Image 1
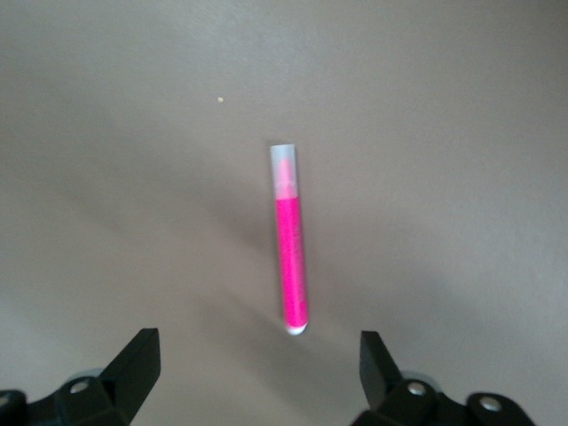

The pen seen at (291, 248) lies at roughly 23.3 cm from the camera.
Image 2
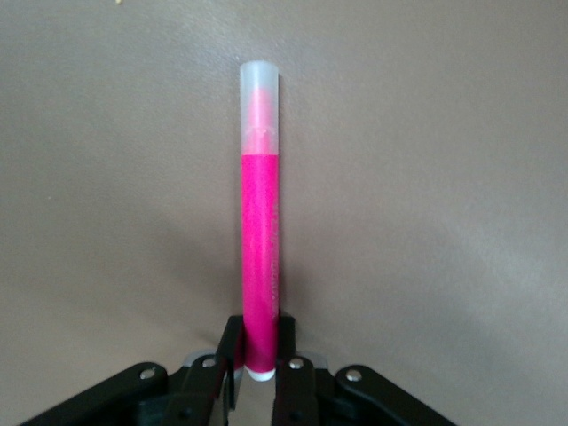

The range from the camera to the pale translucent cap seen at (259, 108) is 13.0 cm.
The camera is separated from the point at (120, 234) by 15.4 cm.
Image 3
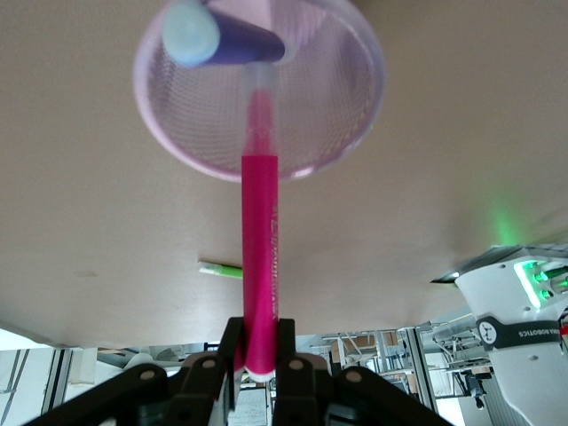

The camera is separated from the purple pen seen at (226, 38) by 9.2 cm.
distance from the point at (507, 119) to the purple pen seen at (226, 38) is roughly 27.9 cm
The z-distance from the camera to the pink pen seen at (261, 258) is 14.1 cm.
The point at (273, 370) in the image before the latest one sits 14.4 cm from the camera.
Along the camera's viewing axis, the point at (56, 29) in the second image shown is 14.3 cm out.
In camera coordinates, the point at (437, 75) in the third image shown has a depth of 23.8 cm.
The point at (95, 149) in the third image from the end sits 24.1 cm from the camera.
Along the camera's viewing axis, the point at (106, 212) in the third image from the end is 24.8 cm out.
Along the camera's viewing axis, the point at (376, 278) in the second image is 15.1 cm out.
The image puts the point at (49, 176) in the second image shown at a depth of 15.2 cm.
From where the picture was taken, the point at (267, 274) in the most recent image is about 14.2 cm away.
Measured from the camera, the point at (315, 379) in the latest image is 11.3 cm away.
